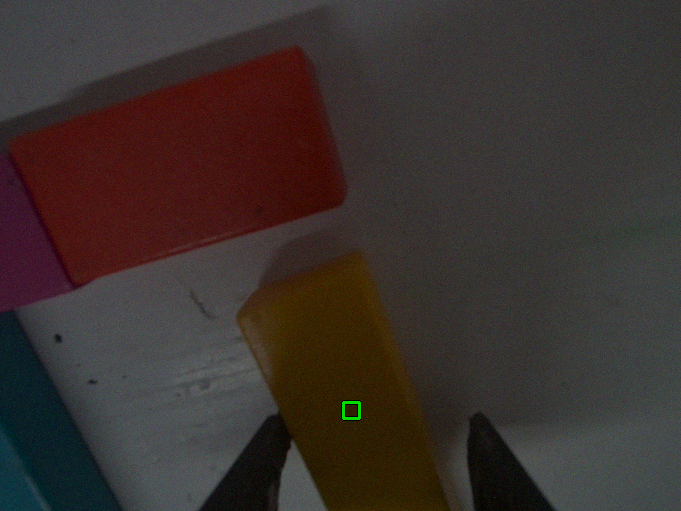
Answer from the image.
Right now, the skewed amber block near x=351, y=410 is 1.9 cm from the gripper tips.
